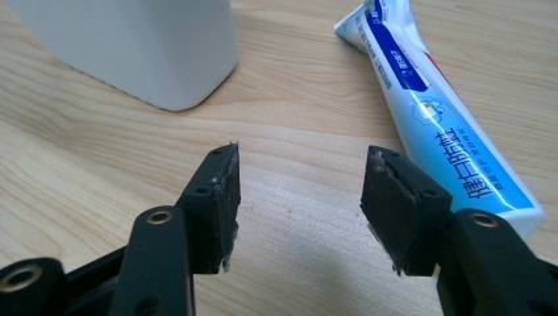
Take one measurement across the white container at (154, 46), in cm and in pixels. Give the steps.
Real size: about 13.3 cm
Edge pixels: (54, 55), (236, 55)
Size in pixels = 236 - 54 = 182 px
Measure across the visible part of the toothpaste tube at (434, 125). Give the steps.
Real size: about 3.2 cm
Edge pixels: (404, 145), (465, 106)
Size in pixels = sqrt((465 - 404)^2 + (145 - 106)^2) = 72 px
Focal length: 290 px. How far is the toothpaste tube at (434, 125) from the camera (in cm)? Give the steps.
Depth = focal length * real size / size in pixels = 290 * 3.2 / 72 = 12.9 cm
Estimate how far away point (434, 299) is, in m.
0.119
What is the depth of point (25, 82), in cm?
20.2
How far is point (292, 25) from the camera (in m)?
0.232
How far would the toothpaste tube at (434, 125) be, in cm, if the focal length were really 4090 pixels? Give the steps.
Depth = focal length * real size / size in pixels = 4090 * 3.2 / 72 = 181.8 cm
